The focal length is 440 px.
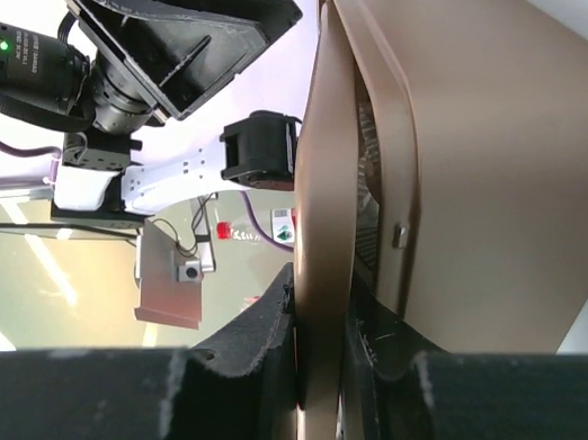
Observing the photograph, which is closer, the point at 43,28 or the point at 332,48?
the point at 332,48

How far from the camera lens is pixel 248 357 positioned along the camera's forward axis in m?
0.07

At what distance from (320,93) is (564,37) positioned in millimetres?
65

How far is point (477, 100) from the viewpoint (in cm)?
9.0

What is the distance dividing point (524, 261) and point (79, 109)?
0.35 metres

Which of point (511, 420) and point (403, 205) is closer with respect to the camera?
point (511, 420)

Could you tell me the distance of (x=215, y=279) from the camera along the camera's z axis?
1.18 metres

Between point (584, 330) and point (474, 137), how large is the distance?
0.07 metres

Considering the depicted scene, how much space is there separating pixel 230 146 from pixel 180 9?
279mm

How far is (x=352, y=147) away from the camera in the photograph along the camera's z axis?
88 millimetres

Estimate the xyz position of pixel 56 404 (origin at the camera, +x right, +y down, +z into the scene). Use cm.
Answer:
(-1.7, 1.4, 3.3)

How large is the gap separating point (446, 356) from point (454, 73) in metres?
0.08

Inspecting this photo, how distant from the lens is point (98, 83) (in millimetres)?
332

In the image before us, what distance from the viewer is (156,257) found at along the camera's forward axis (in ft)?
2.99

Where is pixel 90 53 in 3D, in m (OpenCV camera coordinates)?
(-0.152, -0.125, 0.338)

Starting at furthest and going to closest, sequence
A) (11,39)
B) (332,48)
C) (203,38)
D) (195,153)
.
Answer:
(195,153)
(11,39)
(203,38)
(332,48)

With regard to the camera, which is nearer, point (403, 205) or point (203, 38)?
point (403, 205)

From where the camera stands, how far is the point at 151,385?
0.03m

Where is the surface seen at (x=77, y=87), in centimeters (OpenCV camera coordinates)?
(-15.9, -9.8, 33.1)

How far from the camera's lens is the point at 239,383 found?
44mm

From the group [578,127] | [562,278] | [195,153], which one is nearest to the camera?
[578,127]

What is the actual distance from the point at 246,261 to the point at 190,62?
0.90 meters

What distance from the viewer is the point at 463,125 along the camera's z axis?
88mm
